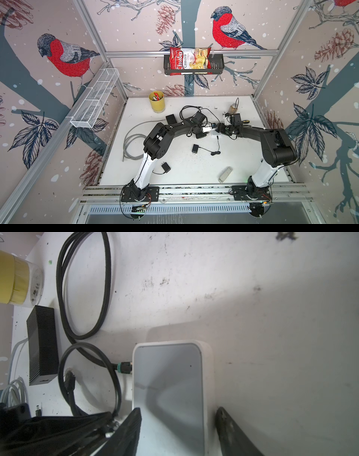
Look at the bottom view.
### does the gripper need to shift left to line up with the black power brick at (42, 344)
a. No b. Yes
b

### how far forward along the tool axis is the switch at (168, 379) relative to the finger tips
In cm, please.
1.1 centimetres

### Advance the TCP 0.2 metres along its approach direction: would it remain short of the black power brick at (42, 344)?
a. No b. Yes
a

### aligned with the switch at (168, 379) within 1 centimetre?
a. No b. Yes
a

